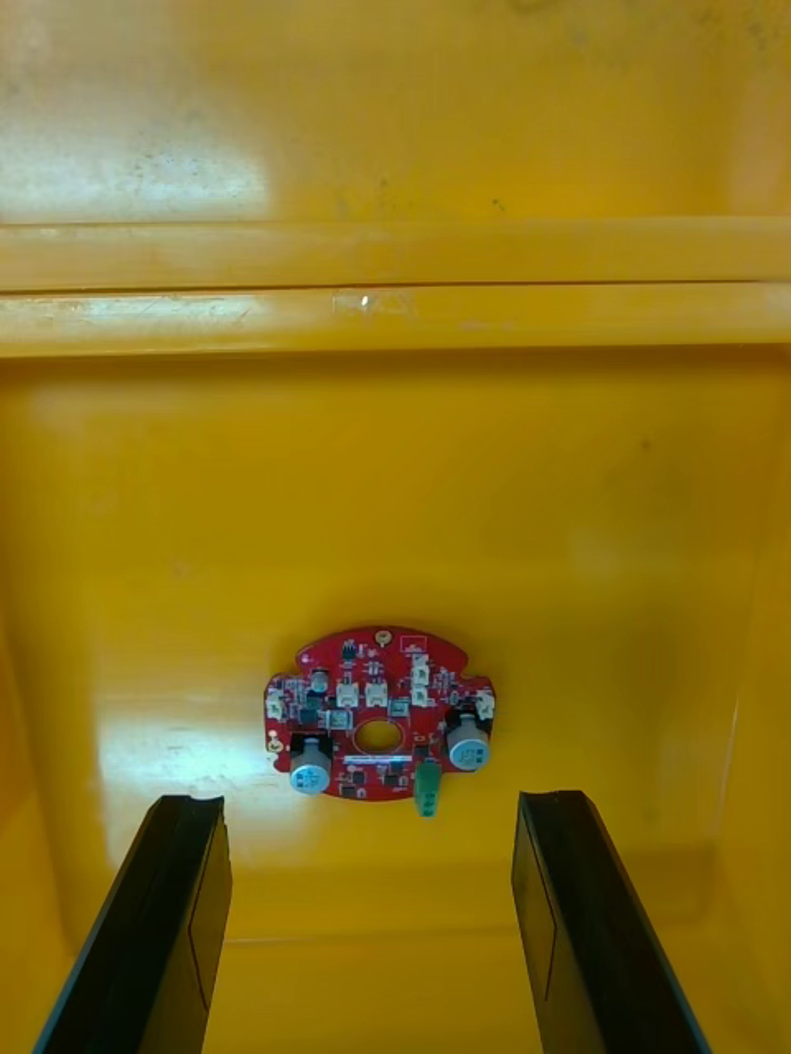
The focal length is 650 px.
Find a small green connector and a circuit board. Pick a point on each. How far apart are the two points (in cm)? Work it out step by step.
Small green connector: pixel (427, 778), depth: about 26.7 cm
Circuit board: pixel (421, 689), depth: about 24.7 cm
Difference across the image: about 4.3 cm
Depth difference = 26.7 - 24.7 = 2.0 cm
Distance = sqrt(difference across the image^2 + depth difference^2) = sqrt(4.3^2 + 2.0^2) = 4.7 cm
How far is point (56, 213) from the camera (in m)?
0.211
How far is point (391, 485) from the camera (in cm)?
24.1
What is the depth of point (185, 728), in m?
0.267
